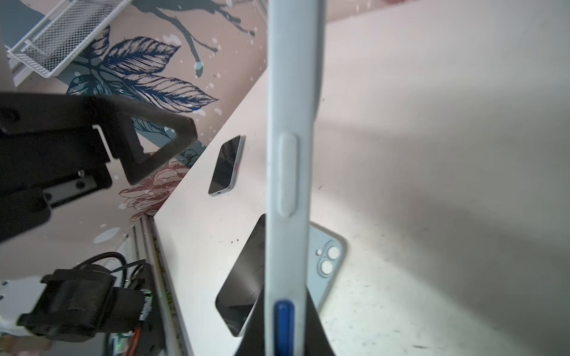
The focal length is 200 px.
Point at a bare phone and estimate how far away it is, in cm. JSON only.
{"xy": [224, 176], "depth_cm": 45.0}
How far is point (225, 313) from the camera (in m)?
0.279
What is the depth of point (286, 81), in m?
0.043
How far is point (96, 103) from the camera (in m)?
0.149
